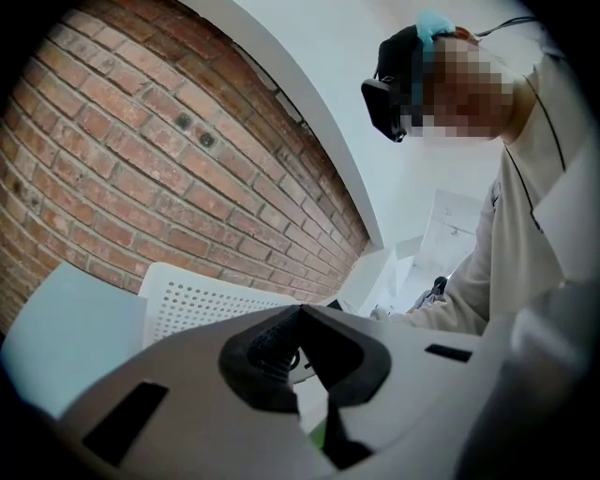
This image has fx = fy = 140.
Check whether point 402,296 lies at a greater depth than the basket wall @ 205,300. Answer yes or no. yes
